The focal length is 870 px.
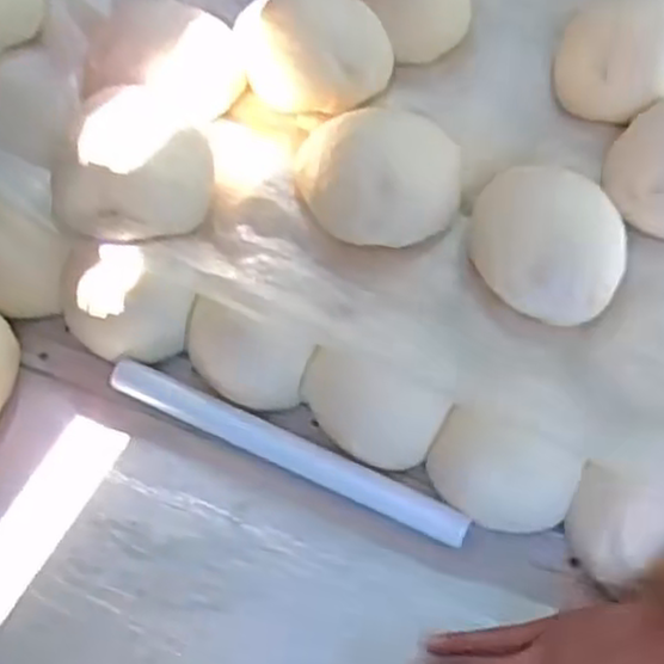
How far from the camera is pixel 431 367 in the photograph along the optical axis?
52.1 cm

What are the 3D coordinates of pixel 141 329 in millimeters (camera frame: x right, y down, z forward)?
(-121, 0, 583)

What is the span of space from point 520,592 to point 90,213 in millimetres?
364

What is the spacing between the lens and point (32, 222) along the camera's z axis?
0.598 metres

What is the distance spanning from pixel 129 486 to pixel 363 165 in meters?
0.256

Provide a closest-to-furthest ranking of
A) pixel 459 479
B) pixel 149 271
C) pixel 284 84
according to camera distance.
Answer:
pixel 459 479
pixel 149 271
pixel 284 84

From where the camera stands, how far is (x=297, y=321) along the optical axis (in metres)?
0.542

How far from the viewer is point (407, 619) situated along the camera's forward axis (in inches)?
19.84

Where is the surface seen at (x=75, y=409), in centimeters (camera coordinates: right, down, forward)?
(-16.5, 5.2, 58.7)

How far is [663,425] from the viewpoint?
508mm

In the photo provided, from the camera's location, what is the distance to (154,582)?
20.65 inches

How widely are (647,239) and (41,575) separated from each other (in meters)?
0.441

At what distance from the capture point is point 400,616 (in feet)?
1.656

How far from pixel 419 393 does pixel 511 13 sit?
35.3cm

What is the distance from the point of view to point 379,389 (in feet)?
1.742

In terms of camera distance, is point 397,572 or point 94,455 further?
point 94,455

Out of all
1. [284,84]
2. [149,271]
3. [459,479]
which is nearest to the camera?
[459,479]

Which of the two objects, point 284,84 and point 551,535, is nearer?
point 551,535

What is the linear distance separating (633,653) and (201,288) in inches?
13.22

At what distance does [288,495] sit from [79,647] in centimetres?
14.9

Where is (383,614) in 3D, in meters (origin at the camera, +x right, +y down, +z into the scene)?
(0.031, 0.169, 0.505)

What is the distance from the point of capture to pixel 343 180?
0.585 meters

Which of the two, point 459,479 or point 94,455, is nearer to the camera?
point 459,479
